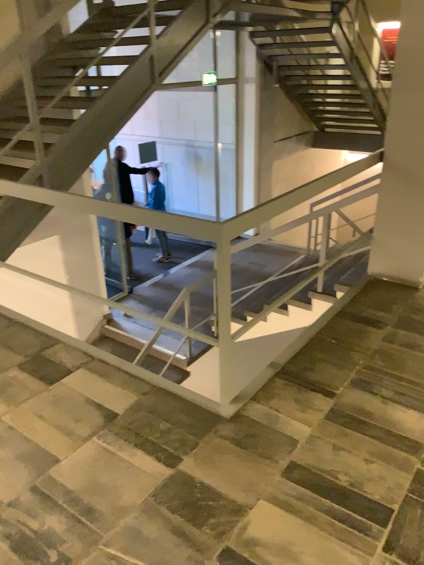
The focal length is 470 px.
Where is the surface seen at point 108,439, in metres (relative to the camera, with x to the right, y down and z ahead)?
(-0.44, 0.70, 2.01)

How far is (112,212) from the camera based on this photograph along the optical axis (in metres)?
2.26

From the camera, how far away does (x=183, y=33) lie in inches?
166

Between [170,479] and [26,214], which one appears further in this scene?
[26,214]

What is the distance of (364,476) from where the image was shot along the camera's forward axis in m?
1.79

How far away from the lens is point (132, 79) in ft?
13.4

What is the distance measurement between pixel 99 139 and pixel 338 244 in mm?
2116

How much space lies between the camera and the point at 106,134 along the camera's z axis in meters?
3.86

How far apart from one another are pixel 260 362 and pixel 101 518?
3.56 feet

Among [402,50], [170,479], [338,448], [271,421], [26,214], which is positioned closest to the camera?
[170,479]

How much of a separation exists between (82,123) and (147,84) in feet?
2.60

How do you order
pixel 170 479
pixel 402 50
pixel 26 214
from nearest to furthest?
pixel 170 479 < pixel 402 50 < pixel 26 214

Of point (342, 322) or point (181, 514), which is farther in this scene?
point (342, 322)

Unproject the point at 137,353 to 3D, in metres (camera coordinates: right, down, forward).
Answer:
(-0.39, 0.40, 2.47)

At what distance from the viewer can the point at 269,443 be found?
1.97 m

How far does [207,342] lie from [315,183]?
3.42 feet

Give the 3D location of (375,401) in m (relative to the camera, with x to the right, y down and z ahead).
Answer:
(0.77, 0.59, 2.19)

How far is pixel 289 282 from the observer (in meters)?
2.69

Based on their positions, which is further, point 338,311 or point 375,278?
point 375,278

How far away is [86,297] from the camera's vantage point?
8.72 ft

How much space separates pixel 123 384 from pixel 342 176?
167 centimetres

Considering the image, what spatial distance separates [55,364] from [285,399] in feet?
4.07

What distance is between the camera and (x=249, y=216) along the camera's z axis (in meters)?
1.97
